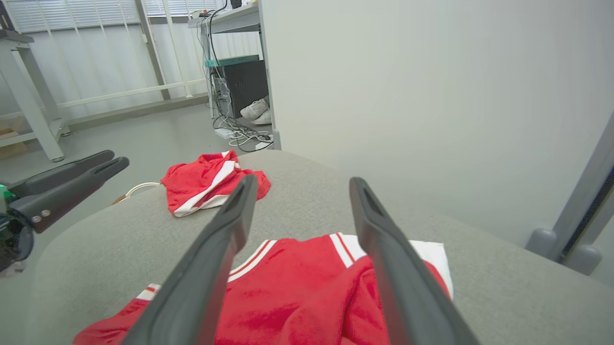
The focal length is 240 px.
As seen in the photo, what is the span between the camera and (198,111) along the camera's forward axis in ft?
8.06

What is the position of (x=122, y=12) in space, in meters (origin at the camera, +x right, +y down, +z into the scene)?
(-1.708, -1.475, 2.082)

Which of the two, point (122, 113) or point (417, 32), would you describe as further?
point (122, 113)

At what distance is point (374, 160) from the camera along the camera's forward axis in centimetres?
72.9

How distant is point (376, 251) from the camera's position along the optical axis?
0.08 meters

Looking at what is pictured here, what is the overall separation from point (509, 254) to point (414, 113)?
39.3cm

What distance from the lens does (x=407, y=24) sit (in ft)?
1.71

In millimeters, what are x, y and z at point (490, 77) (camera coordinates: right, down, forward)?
(359, -181, 444)

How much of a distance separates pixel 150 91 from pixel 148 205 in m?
2.63

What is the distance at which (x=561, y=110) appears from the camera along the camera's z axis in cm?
38.2

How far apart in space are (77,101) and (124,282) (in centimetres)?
278.5

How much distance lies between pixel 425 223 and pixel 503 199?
31.0 centimetres

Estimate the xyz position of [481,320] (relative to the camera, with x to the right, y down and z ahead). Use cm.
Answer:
(15.8, 13.5, 20.1)

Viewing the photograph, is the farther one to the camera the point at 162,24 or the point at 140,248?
the point at 162,24

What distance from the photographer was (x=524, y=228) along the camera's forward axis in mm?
485

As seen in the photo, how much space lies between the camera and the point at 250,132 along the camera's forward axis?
175.4cm

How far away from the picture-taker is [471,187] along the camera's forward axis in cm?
54.1

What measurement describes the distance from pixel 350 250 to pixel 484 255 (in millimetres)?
163

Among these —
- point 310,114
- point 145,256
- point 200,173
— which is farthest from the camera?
point 310,114

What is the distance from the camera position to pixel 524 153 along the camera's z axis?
1.456 ft

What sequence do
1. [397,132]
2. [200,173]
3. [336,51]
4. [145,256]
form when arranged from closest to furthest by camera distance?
[145,256]
[200,173]
[397,132]
[336,51]

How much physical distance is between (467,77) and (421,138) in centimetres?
16.6

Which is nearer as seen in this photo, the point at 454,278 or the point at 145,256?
the point at 454,278
